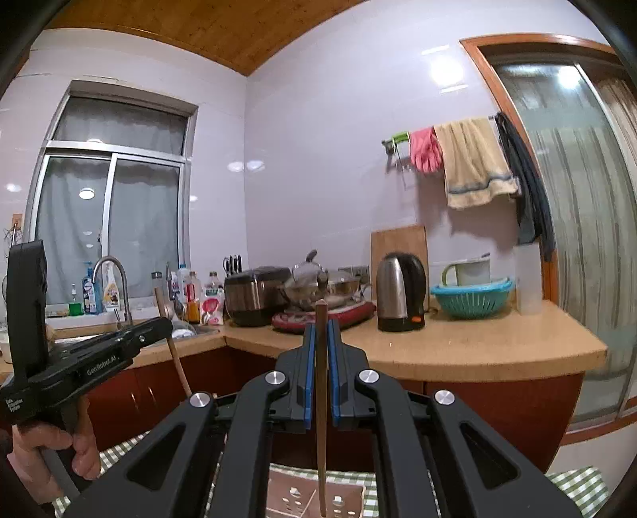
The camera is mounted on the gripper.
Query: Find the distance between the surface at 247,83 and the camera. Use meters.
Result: 1.739 meters
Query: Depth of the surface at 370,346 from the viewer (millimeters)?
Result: 592 millimeters
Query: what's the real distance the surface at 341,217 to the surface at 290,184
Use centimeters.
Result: 43.5 centimeters
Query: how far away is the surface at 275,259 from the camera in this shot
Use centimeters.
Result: 150.0 centimeters
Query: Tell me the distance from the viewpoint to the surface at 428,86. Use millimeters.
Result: 861 millimeters
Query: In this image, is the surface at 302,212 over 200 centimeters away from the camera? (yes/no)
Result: No
